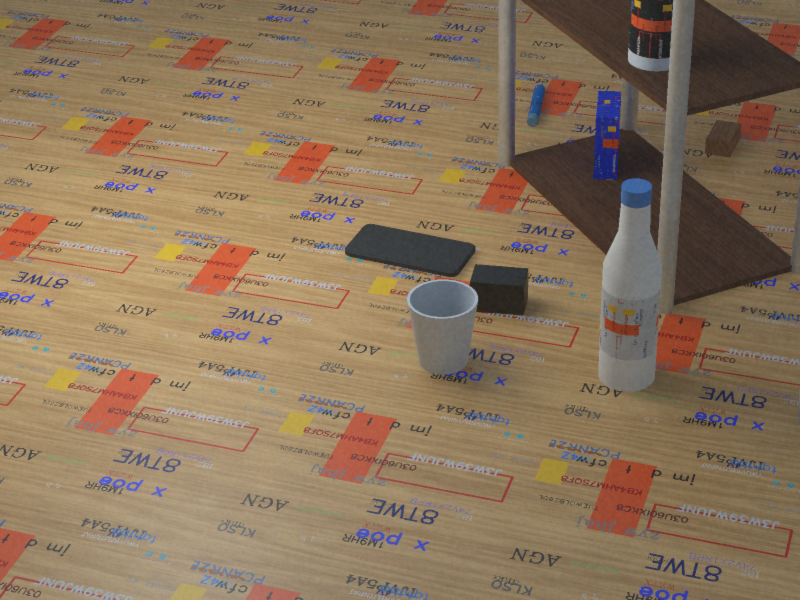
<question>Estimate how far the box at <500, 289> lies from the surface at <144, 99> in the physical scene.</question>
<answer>0.74 m</answer>
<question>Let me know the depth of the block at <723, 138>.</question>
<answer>2.19 m</answer>
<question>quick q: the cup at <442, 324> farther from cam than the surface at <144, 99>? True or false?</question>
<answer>false</answer>
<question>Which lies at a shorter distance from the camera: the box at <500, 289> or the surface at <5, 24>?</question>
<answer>the box at <500, 289></answer>
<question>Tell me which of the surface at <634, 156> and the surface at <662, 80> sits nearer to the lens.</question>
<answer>the surface at <662, 80></answer>
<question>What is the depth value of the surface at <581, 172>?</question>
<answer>2.16 m</answer>
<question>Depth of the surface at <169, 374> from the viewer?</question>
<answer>1.83 m</answer>
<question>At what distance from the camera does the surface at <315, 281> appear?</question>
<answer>1.98 m</answer>
